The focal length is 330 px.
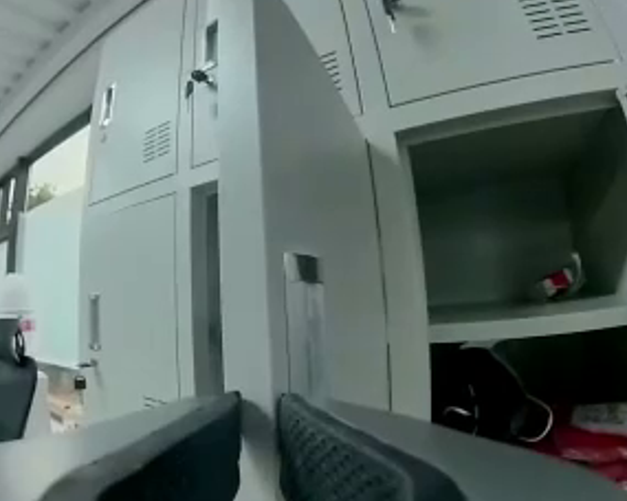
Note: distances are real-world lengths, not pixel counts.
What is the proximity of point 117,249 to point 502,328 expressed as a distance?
57.8 cm

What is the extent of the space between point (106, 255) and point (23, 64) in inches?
97.44

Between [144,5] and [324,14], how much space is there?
1621 millimetres

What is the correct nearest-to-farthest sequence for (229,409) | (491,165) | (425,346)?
1. (229,409)
2. (425,346)
3. (491,165)

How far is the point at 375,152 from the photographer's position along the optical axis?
0.356 meters

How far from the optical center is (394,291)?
1.097 feet

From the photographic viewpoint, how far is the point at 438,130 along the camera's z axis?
0.341 metres

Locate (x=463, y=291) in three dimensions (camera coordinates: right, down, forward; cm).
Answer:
(29.1, 7.9, 63.1)

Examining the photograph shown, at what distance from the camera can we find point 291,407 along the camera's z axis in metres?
0.103

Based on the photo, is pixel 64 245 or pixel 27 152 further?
pixel 27 152

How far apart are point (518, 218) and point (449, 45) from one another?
399 mm

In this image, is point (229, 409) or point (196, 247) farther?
point (196, 247)

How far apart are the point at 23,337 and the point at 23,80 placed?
2.050 metres

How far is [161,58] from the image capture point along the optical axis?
0.532 metres

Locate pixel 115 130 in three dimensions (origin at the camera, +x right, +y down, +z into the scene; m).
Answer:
(-0.390, -0.240, 0.566)

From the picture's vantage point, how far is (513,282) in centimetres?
59.8

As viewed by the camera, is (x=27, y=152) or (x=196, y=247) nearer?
(x=196, y=247)

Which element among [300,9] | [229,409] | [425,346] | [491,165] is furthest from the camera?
[491,165]

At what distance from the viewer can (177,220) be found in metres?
0.465

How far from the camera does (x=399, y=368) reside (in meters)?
0.324

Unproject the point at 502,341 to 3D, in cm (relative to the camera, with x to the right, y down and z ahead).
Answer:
(31.1, 14.9, 51.1)

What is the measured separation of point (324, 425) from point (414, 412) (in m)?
0.265

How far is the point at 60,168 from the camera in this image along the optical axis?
2.184m
